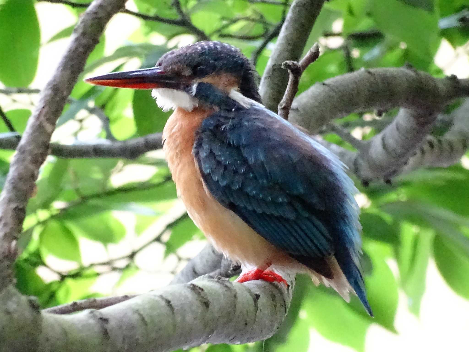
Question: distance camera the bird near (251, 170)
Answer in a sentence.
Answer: Looking through the camera, the bird near (251, 170) is about 0.298 m away.

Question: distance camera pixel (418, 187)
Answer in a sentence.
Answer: Looking through the camera, pixel (418, 187) is about 0.355 m away.

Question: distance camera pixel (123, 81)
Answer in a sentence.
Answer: Looking through the camera, pixel (123, 81) is about 0.302 m away.

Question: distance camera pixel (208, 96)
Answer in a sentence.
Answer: Looking through the camera, pixel (208, 96) is about 0.320 m away.

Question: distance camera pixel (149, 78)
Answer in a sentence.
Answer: Looking through the camera, pixel (149, 78) is about 0.309 m away.

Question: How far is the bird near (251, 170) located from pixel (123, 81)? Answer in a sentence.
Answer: The straight-line distance between the bird near (251, 170) and pixel (123, 81) is 0.063 m.

